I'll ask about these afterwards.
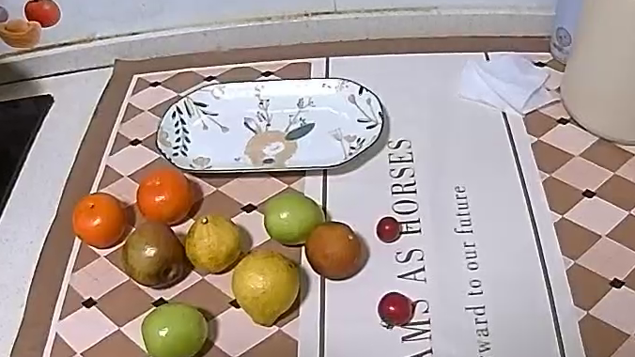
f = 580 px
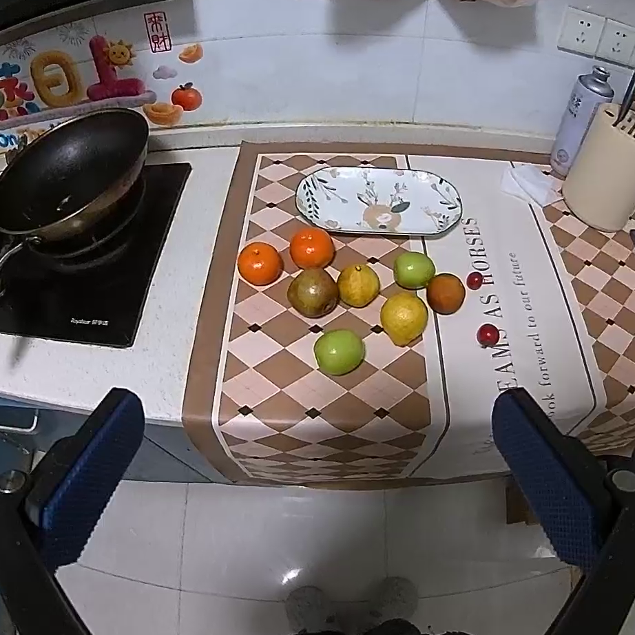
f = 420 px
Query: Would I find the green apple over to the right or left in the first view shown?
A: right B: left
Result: B
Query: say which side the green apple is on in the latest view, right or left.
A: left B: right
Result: B
